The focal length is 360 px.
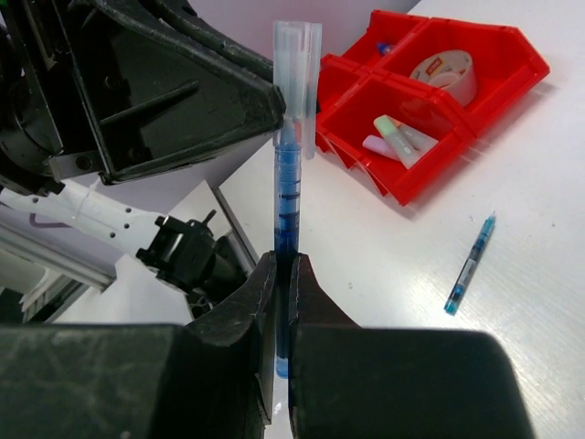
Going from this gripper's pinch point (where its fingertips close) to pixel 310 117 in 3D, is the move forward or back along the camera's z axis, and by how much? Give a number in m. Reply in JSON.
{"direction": "back", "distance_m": 0.029}

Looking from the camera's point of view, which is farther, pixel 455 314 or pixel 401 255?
pixel 401 255

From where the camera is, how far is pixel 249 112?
0.121 meters

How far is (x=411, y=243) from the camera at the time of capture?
428mm

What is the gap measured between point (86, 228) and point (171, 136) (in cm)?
36.3

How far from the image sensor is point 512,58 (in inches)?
17.38

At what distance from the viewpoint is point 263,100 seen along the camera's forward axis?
11.6 centimetres

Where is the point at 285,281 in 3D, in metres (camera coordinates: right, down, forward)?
(-0.005, 0.020, 0.110)

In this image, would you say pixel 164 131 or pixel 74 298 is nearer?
pixel 164 131

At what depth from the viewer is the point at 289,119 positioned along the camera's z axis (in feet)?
0.388

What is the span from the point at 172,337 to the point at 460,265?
1.299 ft

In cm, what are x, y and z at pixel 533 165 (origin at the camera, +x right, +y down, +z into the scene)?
(26.2, -5.8, 40.0)

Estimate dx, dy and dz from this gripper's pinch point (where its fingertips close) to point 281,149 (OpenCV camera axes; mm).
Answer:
(0, -42, -27)

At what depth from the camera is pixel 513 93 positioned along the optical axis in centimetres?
42.6

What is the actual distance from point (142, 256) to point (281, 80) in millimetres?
377

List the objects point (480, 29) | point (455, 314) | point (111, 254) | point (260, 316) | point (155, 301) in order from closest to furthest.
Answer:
1. point (260, 316)
2. point (455, 314)
3. point (480, 29)
4. point (155, 301)
5. point (111, 254)

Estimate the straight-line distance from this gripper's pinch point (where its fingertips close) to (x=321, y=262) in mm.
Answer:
341

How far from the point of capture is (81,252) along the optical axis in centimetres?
72.6

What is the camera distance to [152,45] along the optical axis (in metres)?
0.134

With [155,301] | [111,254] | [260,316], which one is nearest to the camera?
[260,316]

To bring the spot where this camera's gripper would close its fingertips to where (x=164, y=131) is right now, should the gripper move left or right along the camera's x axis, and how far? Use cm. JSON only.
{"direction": "left", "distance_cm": 4.9}

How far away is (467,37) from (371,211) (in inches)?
10.52

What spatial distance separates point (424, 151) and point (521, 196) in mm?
131

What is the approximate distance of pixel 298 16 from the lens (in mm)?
673

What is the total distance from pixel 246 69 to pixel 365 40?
627 mm

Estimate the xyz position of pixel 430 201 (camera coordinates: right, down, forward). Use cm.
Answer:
(16.2, -1.9, 44.5)
